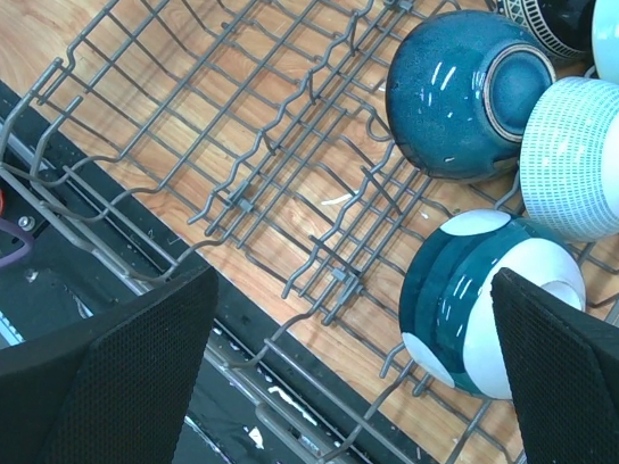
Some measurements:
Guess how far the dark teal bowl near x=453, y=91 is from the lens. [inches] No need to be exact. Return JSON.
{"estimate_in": 11}
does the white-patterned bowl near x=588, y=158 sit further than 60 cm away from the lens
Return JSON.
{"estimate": false}
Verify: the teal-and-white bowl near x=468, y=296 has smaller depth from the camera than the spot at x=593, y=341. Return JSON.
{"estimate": false}
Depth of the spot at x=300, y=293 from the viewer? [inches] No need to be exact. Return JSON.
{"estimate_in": 15}
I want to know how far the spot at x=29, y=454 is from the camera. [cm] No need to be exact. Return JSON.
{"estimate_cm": 8}
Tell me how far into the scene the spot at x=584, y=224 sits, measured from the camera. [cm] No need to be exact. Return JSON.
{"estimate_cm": 28}
